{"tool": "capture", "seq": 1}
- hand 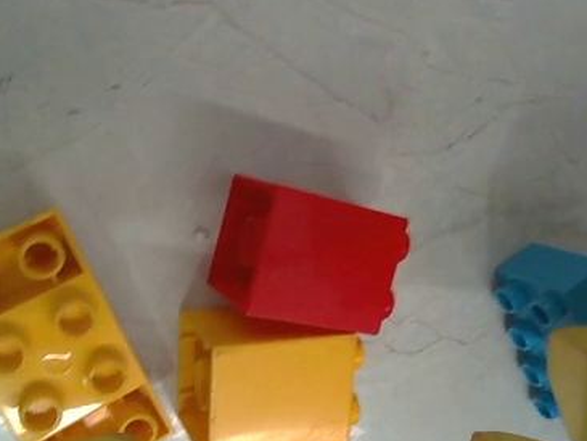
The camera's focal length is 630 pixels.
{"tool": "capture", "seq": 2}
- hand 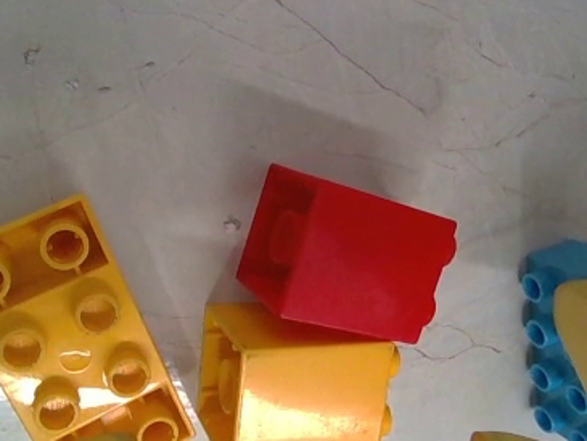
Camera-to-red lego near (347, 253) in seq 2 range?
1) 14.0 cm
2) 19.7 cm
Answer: 1) 14.0 cm
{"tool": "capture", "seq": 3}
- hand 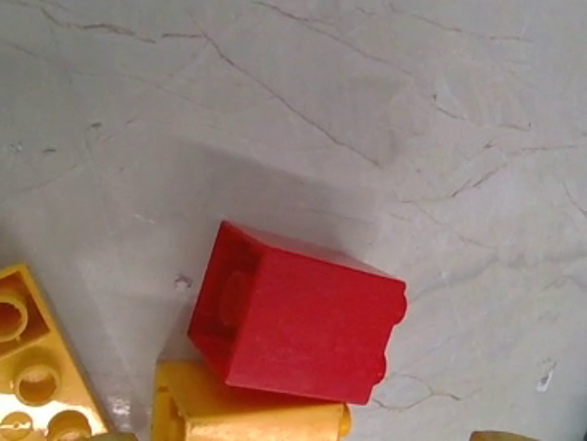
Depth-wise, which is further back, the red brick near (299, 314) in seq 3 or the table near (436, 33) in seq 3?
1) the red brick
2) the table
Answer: 2) the table
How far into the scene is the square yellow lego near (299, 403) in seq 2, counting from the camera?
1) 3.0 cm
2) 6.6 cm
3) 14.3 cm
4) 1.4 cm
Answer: 3) 14.3 cm
